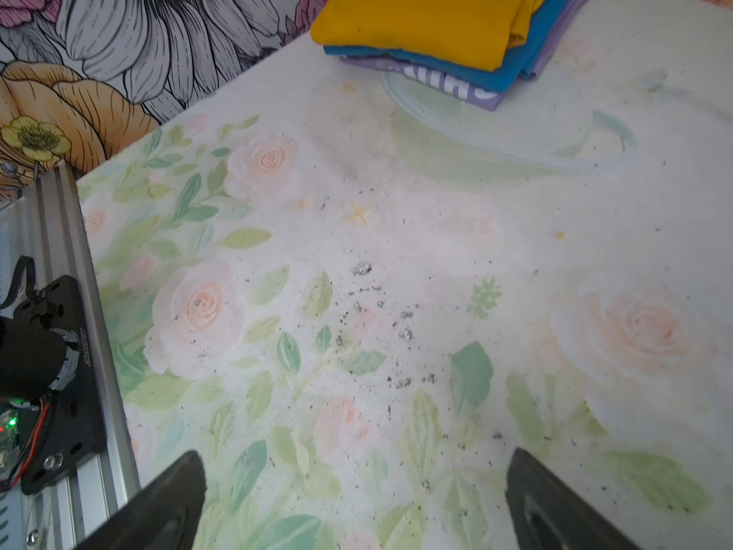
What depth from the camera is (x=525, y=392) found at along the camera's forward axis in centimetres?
21.9

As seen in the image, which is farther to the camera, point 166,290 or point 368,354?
point 166,290

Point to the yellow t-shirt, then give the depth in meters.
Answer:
(423, 24), 0.310 meters

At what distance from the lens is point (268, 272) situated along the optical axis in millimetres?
298

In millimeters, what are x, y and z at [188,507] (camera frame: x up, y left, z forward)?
(-59, 48, 79)

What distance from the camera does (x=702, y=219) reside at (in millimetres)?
252

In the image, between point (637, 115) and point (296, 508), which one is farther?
point (637, 115)

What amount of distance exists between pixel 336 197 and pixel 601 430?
27.9 centimetres

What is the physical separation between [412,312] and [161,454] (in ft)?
0.769

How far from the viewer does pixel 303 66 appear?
433mm

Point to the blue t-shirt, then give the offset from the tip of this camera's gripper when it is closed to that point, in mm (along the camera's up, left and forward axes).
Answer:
(508, 67), offset (244, -143, 224)

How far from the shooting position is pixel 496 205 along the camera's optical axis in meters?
0.288

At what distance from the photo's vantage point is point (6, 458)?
249mm

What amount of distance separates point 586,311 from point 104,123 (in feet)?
2.059

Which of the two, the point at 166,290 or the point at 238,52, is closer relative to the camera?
the point at 166,290

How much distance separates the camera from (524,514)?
0.267 feet

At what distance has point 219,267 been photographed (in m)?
0.311

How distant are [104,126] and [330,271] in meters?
0.433

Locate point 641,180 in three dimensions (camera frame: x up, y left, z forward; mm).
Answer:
(74, -234, 275)
